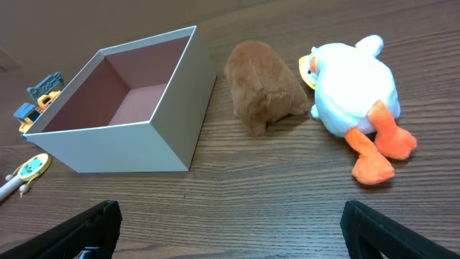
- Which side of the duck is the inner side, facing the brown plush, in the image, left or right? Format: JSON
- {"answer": "left"}
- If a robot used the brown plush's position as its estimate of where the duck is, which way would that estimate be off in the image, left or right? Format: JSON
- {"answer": "left"}
